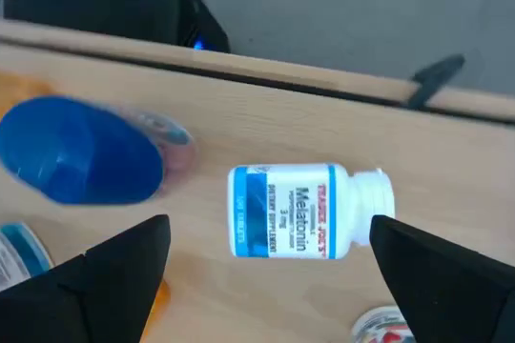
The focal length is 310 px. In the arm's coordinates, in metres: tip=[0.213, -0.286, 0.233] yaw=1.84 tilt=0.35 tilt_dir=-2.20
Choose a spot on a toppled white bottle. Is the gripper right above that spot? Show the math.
Toppled white bottle: at (302, 210)
Spot straight below the gripper: (287, 201)
Error right in the picture ≈ 0.008 m
Error up in the picture ≈ -0.004 m
Picture right, in the arm's axes = (cos(yaw), sin(yaw)) = (cos(1.84), sin(1.84)) = (-0.266, 0.964)
Picture up, in the arm's axes = (-sin(yaw), cos(yaw)) = (-0.964, -0.266)
Move = error right · picture right + error up · picture up = 0.008 · (-0.266, 0.964) + (-0.004) · (-0.964, -0.266) = (0.002, 0.009) m
New position = tip + move = (0.213, -0.286) + (0.002, 0.009) = (0.215, -0.277) m
Length of the move = √(0.002² + 0.009²) = 0.009 m
Lined up (within 0.02 m)? 0.009 < 0.02, so yes
